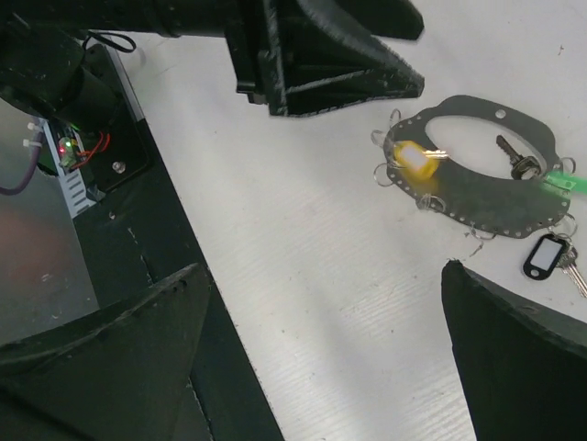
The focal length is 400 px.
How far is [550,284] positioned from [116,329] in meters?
0.338

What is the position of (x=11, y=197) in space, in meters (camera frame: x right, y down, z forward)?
(-0.341, -0.028, 0.509)

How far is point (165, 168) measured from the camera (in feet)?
1.489

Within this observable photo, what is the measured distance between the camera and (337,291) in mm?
363

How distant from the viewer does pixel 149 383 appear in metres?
0.102

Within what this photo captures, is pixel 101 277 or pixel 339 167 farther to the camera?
pixel 101 277

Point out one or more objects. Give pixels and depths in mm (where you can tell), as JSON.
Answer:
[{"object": "yellow tag", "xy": [413, 157], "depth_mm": 373}, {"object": "keyring", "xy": [488, 209]}]

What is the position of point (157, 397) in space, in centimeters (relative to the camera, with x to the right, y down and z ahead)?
(-3.6, 4.6, 10.7)

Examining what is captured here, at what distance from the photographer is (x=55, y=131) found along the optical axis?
0.519 m

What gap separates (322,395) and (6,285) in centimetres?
38.3

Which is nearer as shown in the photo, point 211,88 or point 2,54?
point 2,54

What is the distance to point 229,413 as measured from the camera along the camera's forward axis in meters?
0.364

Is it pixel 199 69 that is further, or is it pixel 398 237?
pixel 199 69

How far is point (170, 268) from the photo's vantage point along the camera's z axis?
42.0 cm

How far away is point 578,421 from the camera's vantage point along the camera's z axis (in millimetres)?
63

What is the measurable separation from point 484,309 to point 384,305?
0.252 meters

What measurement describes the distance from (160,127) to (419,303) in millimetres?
345

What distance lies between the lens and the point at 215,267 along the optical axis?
40.5 centimetres
